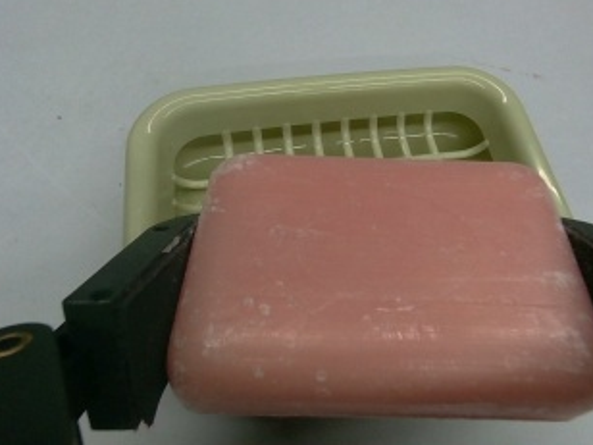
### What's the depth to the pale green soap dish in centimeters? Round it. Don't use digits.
Fourteen centimetres

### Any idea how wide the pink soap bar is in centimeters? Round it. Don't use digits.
Four centimetres

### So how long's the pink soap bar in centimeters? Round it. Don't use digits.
Seven centimetres

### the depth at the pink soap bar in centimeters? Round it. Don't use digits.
Seven centimetres

